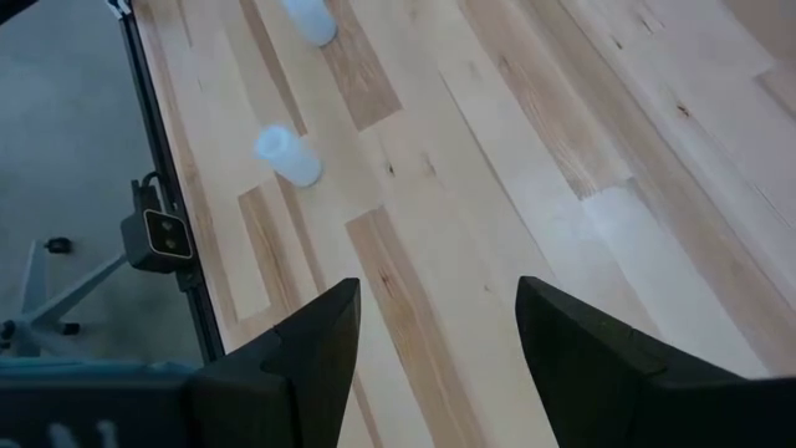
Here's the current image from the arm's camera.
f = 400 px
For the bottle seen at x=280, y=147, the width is 32 mm.
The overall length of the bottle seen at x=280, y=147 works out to 63 mm.
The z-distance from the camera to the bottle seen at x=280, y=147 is 313 mm.
